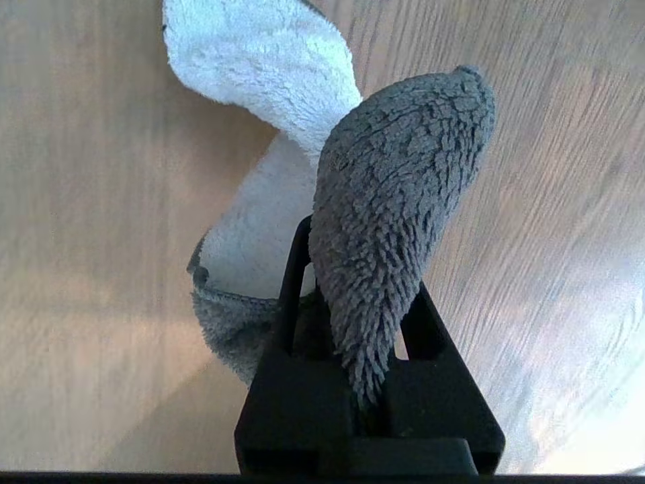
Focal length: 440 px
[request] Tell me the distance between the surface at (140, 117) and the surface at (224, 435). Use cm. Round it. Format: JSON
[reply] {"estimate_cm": 27}
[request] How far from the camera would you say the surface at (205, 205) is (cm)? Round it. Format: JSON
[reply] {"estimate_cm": 27}
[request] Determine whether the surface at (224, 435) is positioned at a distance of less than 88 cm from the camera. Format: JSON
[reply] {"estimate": true}
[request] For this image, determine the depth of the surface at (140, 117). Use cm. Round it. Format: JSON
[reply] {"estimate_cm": 23}
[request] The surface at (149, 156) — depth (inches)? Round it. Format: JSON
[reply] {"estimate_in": 10}
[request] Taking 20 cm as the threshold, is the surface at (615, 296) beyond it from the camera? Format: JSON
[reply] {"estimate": true}
